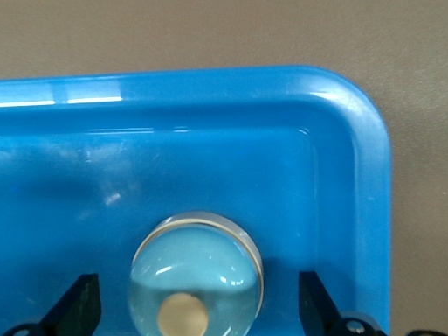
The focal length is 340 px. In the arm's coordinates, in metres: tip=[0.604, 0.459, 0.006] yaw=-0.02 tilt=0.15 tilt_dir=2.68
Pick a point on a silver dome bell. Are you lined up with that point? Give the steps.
Silver dome bell: at (196, 285)
Spot straight below the gripper: (198, 278)
Error right in the image: about 0.005 m
Error up in the image: about 0.010 m, ignoring height (the point only appears below the landing spot because of the viewpoint)
Image right, in the arm's axes = (cos(yaw), sin(yaw)) = (cos(-0.02), sin(-0.02)) = (1.000, -0.020)
Image up, in the arm's axes = (-sin(yaw), cos(yaw)) = (0.020, 1.000)
Move = error right * image right + error up * image up = 0.005 * (1.000, -0.020) + 0.010 * (0.020, 1.000) = (0.005, 0.010) m
Target = tip + move = (0.604, 0.459) + (0.005, 0.010) = (0.609, 0.469) m
Distance to move = sqrt(0.005^2 + 0.010^2) = 0.011 m
Lined up (within 0.02 m)? 0.011 < 0.02, so yes
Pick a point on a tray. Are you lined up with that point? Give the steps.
Tray: at (202, 88)
Spot straight below the gripper: (198, 278)
Error right in the image: about 0.008 m
Error up in the image: about 0.087 m
Image right, in the arm's axes = (cos(yaw), sin(yaw)) = (cos(-0.02), sin(-0.02)) = (1.000, -0.020)
Image up, in the arm's axes = (-sin(yaw), cos(yaw)) = (0.020, 1.000)
Move = error right * image right + error up * image up = 0.008 * (1.000, -0.020) + 0.087 * (0.020, 1.000) = (0.010, 0.087) m
Target = tip + move = (0.604, 0.459) + (0.010, 0.087) = (0.614, 0.546) m
Distance to move = sqrt(0.010^2 + 0.087^2) = 0.088 m
Lined up (within 0.02 m)? 0.088 >= 0.02, so no
